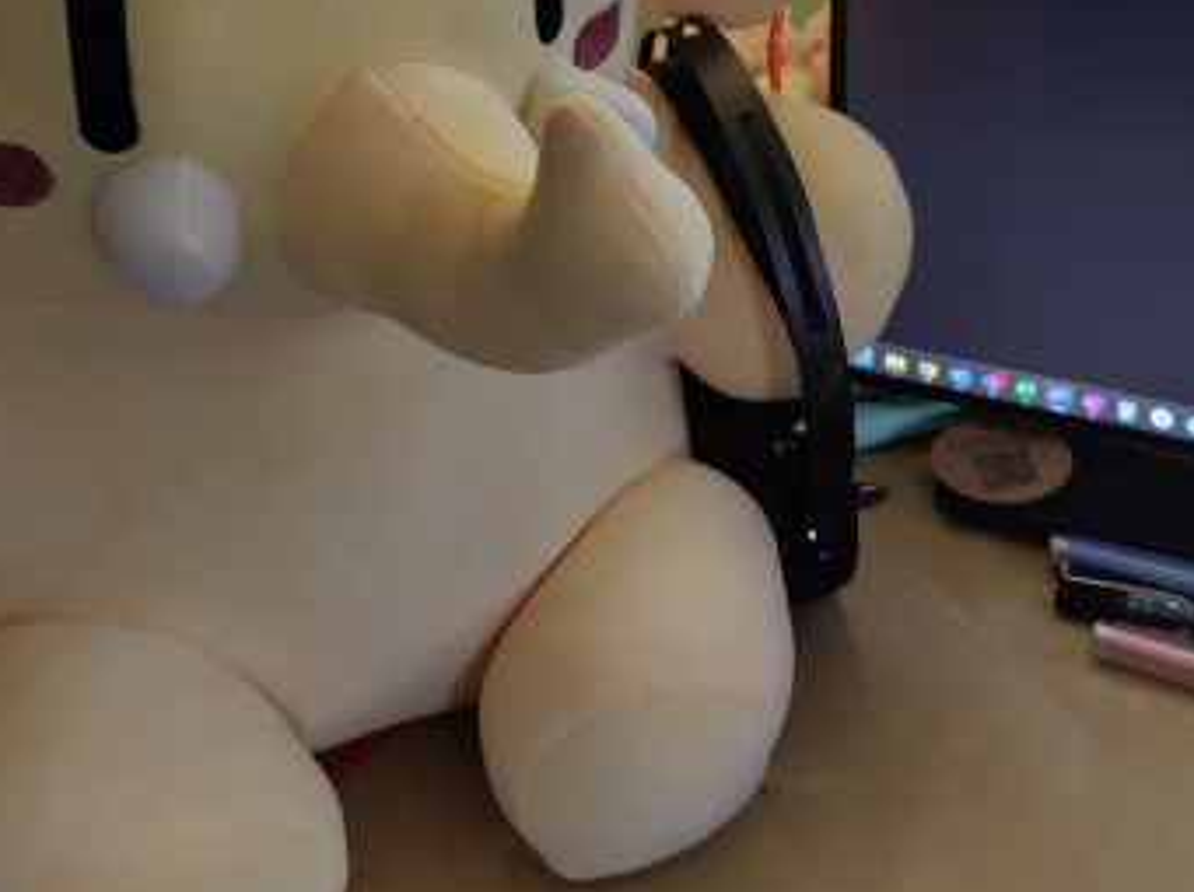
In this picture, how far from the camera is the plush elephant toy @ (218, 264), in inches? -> 30.3in.
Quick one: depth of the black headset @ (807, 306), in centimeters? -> 90.5cm.
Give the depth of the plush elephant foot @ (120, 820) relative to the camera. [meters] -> 0.815m.
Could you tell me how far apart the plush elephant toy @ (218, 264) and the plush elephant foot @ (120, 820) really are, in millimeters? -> 155mm.
